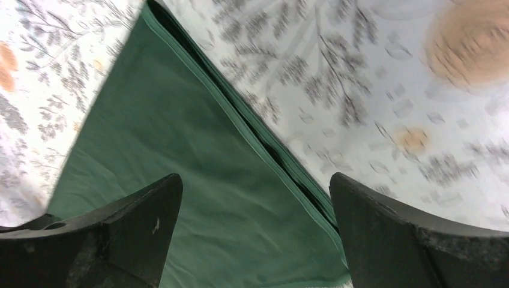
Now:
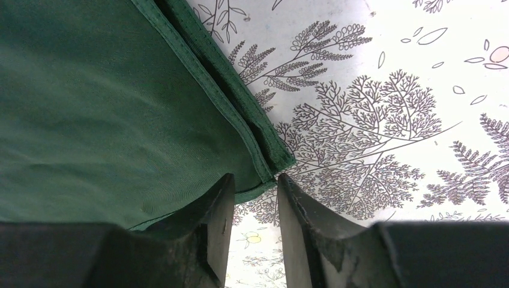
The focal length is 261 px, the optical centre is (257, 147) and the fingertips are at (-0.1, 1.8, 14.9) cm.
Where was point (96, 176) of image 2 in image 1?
[230, 248]
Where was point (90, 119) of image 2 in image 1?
[228, 213]
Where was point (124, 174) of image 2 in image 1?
[247, 250]
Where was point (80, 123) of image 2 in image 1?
[223, 214]
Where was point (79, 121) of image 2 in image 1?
[222, 213]
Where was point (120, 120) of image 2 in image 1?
[247, 216]
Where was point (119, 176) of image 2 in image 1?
[243, 251]
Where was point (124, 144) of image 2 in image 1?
[248, 231]
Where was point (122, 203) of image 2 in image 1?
[243, 269]
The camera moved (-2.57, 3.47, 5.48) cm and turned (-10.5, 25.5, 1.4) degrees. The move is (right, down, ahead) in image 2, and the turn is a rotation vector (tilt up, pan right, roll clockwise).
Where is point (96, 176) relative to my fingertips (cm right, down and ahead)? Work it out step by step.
In image 1: (230, 248)
Lens distortion: small
Corrected for the turn = (230, 248) rotated by (10.5, -25.5, -1.4) degrees = (105, 209)
Shift in y = 209 - 176 = 33 px
Pixels from centre = 209 - 147 = 62 px
Depth = (focal length * move down - pixels from centre * move ahead) / shift = (261 * 3.47 - 62 * 5.48) / 33 = (905.67 - 339.76) / 33 = 565.91 / 33 = 17.1 cm
Right of the camera = (x - centre x) * depth / focal length = (96 - 257) * 17.1 / 261 = -10.5 cm
Down from the camera = (y - centre y) * depth / focal length = (176 - 147) * 17.1 / 261 = 1.9 cm
Offset = (right, down, depth) - fingertips = (-10.5, 1.9, 17.1) - (-0.1, 1.8, 14.9) = (-10.4, 0.1, 2.2) cm
Between the fingers? no
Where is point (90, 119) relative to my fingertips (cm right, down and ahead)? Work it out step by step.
In image 1: (228, 213)
Lens distortion: small
Corrected for the turn = (228, 213) rotated by (10.5, -25.5, -1.4) degrees = (99, 172)
Shift in y = 172 - 119 = 53 px
Pixels from centre = 172 - 147 = 25 px
Depth = (focal length * move down - pixels from centre * move ahead) / shift = (261 * 3.47 - 25 * 5.48) / 53 = (905.67 - 137) / 53 = 768.67 / 53 = 14.5 cm
Right of the camera = (x - centre x) * depth / focal length = (90 - 257) * 14.5 / 261 = -9.3 cm
Down from the camera = (y - centre y) * depth / focal length = (119 - 147) * 14.5 / 261 = -1.6 cm
Offset = (right, down, depth) - fingertips = (-9.3, -1.6, 14.5) - (-0.1, 1.8, 14.9) = (-9.2, -3.4, -0.4) cm
Between the fingers? no
